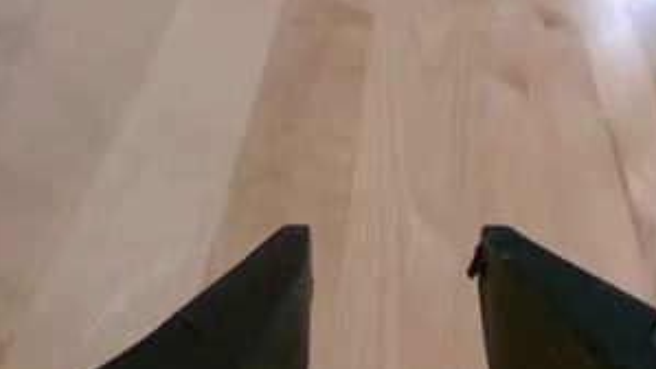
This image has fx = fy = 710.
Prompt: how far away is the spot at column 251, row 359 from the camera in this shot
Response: From the lens, the spot at column 251, row 359 is about 6.5cm away.

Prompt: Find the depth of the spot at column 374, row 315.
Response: Relative to the camera, the spot at column 374, row 315 sits at a depth of 26.2cm.

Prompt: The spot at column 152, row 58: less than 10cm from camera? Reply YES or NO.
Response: NO.

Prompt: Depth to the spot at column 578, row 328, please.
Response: The spot at column 578, row 328 sits 7.4cm from the camera.

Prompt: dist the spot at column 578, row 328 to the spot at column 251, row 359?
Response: The vector from the spot at column 578, row 328 to the spot at column 251, row 359 has a length of 3.4cm.

